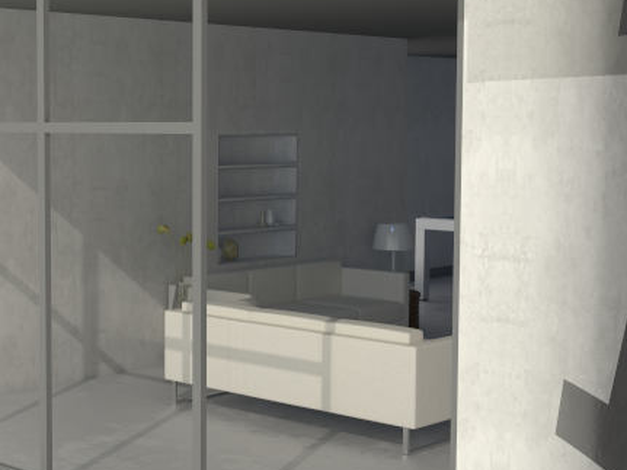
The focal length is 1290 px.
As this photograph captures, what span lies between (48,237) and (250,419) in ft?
7.19

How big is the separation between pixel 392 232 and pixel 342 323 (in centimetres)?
362

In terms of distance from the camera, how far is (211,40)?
31.5 ft

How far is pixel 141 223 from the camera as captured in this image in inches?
360

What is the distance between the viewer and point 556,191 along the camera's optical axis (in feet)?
14.2

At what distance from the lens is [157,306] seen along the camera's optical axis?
30.6 feet

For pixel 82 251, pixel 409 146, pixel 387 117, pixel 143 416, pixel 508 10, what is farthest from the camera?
pixel 409 146

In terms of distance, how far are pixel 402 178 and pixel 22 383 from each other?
175 inches

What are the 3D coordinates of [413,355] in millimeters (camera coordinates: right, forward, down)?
(519, 6897, 633)

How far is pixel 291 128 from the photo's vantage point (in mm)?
10378

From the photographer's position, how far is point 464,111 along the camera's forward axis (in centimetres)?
452

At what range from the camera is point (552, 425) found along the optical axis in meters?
4.39

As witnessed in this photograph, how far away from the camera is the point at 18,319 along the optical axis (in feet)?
27.3

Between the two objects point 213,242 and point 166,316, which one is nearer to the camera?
point 166,316

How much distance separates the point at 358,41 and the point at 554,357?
273 inches

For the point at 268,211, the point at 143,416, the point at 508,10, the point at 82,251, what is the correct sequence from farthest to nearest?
the point at 268,211 → the point at 82,251 → the point at 143,416 → the point at 508,10

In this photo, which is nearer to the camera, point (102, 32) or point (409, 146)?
point (102, 32)

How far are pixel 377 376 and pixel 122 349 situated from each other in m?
2.64

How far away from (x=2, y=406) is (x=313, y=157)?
3751mm

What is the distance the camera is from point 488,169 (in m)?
4.48

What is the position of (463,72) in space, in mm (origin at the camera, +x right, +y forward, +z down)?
(508, 4515, -559)

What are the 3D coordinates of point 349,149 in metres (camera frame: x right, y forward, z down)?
(0.30, 10.98, -0.72)

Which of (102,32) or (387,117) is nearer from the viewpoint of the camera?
(102,32)
